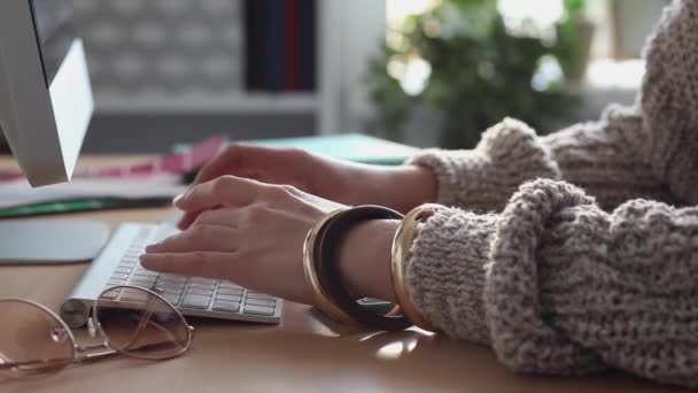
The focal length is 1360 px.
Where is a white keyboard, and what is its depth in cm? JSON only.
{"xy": [167, 285], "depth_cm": 83.9}
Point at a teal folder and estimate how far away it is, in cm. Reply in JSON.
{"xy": [346, 147], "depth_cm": 134.1}
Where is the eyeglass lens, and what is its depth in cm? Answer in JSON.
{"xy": [141, 323], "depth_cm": 77.9}
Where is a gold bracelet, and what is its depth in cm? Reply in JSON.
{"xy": [402, 260], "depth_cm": 77.2}
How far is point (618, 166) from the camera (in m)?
1.059
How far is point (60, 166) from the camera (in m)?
0.875
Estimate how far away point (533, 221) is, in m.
0.730
